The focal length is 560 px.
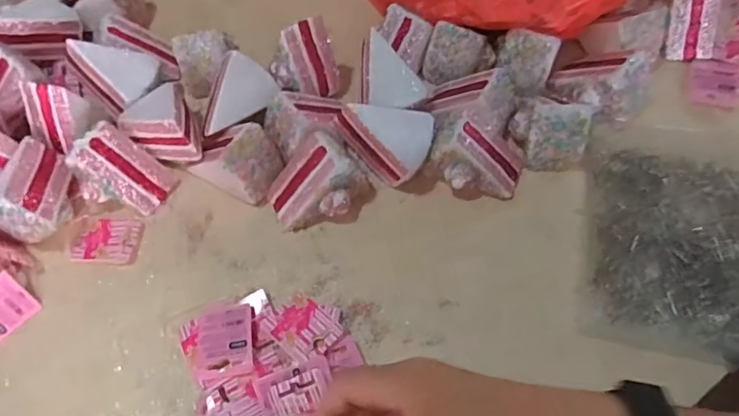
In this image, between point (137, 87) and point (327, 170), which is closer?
point (327, 170)

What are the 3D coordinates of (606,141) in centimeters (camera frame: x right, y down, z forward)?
(24.2, -6.8, 57.3)

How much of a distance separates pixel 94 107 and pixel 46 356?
25.1cm

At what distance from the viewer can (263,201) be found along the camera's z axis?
0.551m

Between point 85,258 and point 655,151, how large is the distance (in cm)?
57.1

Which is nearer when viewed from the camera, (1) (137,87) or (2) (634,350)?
(2) (634,350)

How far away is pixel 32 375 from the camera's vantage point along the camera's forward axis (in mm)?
475

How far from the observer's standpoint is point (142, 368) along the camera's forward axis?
478 mm

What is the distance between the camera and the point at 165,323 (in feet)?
1.614

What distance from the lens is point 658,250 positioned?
1.707 feet

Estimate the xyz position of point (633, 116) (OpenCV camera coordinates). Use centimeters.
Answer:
(27.0, -9.4, 57.6)

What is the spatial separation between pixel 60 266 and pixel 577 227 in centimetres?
49.2

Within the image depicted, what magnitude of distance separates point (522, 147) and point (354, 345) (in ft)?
0.858

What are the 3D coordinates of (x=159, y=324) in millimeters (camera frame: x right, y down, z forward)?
(-187, 104, 492)

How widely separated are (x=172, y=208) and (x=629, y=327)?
43.8 centimetres

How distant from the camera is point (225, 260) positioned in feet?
1.729

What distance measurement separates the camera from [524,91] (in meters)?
0.603

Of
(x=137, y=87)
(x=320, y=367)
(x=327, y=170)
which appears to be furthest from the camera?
(x=137, y=87)

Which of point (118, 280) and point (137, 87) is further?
point (137, 87)

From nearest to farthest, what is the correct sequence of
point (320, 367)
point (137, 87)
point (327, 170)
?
point (320, 367) → point (327, 170) → point (137, 87)

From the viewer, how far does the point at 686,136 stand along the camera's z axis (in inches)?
22.66

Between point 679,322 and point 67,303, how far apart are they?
0.547m

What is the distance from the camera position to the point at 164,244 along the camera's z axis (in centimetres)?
53.3
